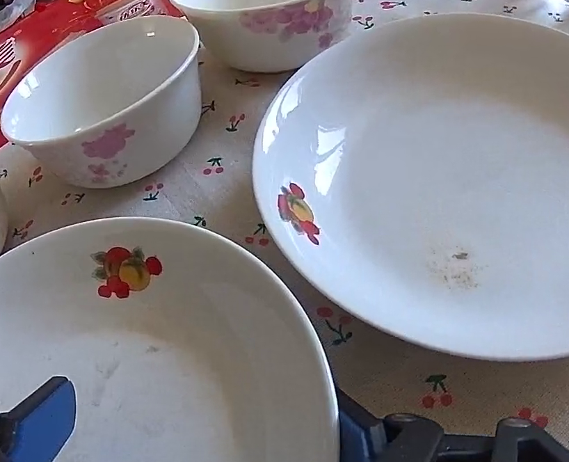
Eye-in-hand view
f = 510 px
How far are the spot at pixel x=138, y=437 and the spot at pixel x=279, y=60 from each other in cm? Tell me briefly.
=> They're about 20.4 cm apart.
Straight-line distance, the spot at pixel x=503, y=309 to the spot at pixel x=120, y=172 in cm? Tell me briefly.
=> I'd say 17.6 cm.
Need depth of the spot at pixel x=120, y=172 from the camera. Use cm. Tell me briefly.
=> Depth: 23.5 cm.
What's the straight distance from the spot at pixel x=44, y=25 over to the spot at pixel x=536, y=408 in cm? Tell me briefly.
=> That's roughly 60.5 cm.
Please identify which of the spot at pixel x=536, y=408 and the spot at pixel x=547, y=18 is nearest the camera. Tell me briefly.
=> The spot at pixel x=536, y=408 is in front.
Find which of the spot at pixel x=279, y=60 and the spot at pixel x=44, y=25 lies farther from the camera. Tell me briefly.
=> The spot at pixel x=44, y=25 is the farther one.
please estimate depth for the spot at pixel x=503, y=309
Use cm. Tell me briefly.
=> Depth: 17.1 cm.
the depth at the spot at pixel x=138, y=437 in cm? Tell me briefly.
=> 14.5 cm.
